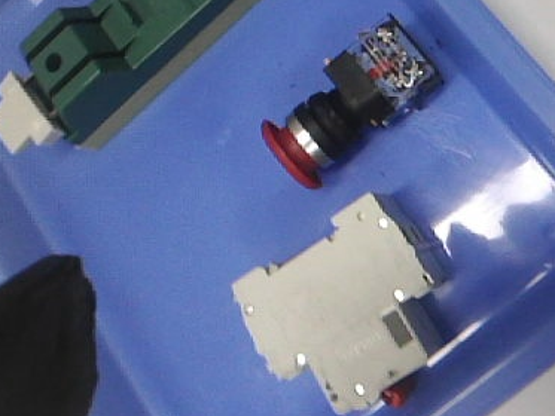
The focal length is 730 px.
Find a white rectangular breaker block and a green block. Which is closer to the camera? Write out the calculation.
White rectangular breaker block: pixel (338, 312), depth ~ 27.7 cm
Green block: pixel (100, 58), depth ~ 31.2 cm
Comparison: 27.7 < 31.2
Closer to the camera: white rectangular breaker block
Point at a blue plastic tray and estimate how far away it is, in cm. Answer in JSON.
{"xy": [183, 204], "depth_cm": 34.1}
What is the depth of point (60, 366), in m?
0.100
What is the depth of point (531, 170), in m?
0.296
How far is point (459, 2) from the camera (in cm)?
28.5
